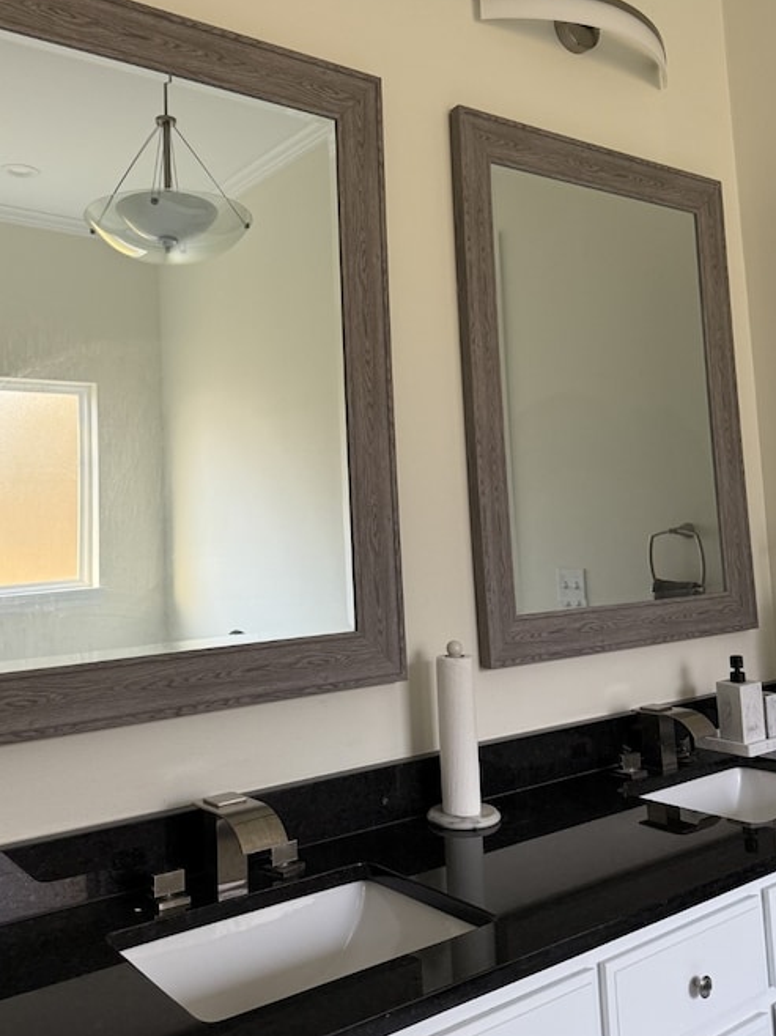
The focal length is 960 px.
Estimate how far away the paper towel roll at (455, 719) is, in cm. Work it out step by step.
Endpoints: (453, 642), (462, 819)
Actual size ≈ 27.2 cm
Size in pixels = sqrt((462 - 453)^2 + (819 - 642)^2) = 177 px
Depth = focal length * actual size / size in pixels = 960 * 27.2 / 177 = 147.5 cm
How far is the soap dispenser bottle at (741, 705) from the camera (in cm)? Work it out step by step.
Endpoints: (736, 655), (743, 745)
Actual size ≈ 17.1 cm
Size in pixels = sqrt((743 - 736)^2 + (745 - 655)^2) = 90 px
Depth = focal length * actual size / size in pixels = 960 * 17.1 / 90 = 182.4 cm
